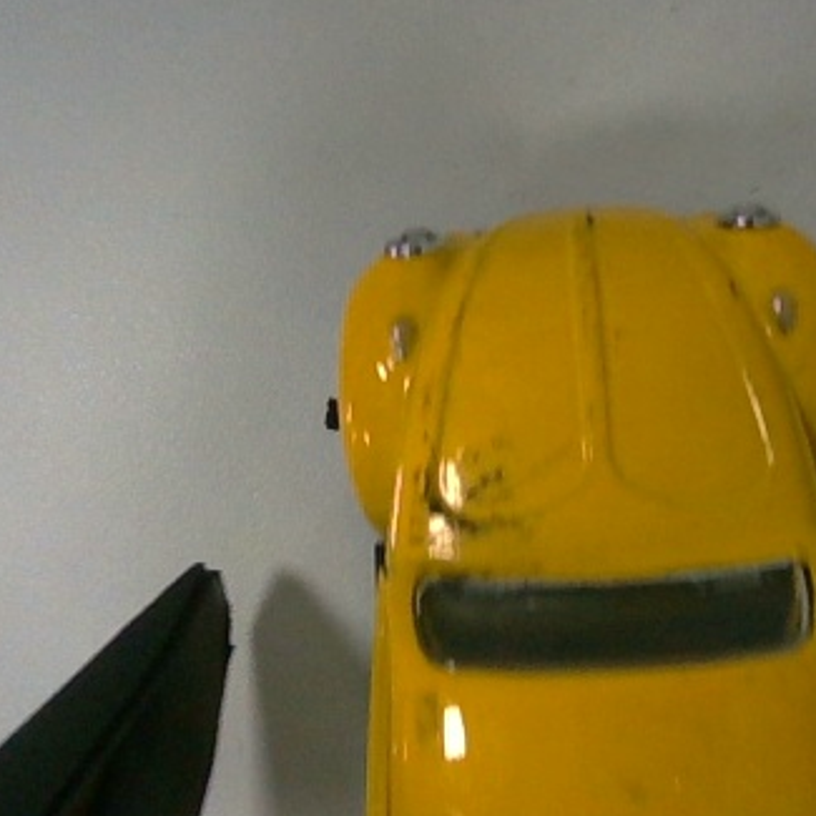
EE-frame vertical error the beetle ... 0.016 metres up
